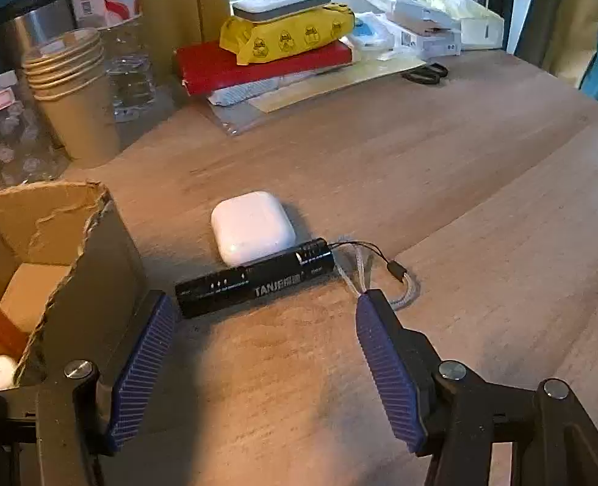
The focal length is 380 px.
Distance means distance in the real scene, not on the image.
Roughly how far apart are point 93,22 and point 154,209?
20.0cm

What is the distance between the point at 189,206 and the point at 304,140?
4.49 inches

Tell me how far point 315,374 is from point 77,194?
15.4 cm

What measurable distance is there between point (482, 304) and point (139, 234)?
224mm

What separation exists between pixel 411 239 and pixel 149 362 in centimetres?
18.0

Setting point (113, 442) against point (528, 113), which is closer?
point (113, 442)

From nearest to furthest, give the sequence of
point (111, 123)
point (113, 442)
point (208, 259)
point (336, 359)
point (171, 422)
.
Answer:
1. point (113, 442)
2. point (171, 422)
3. point (336, 359)
4. point (208, 259)
5. point (111, 123)

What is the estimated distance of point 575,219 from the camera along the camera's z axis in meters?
0.229

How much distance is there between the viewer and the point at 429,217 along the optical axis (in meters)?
0.243

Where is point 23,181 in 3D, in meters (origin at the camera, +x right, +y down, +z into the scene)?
(-0.242, -0.047, 0.265)

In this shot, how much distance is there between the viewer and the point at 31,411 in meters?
0.063

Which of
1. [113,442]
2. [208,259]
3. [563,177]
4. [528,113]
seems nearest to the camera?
[113,442]

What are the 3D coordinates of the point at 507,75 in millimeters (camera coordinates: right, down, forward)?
(267, -198, 386)

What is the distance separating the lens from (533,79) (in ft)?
1.247

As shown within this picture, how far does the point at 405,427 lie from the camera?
7.5 centimetres

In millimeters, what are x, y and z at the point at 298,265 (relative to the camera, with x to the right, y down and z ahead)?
(0, 12, 202)

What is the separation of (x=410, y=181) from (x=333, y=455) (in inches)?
7.59

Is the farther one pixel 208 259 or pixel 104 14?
pixel 104 14

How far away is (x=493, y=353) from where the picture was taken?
0.175 metres

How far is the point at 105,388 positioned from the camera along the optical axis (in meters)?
0.071

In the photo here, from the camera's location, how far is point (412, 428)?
0.235 feet

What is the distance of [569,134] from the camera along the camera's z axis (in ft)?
0.983

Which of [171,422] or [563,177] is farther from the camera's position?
[563,177]
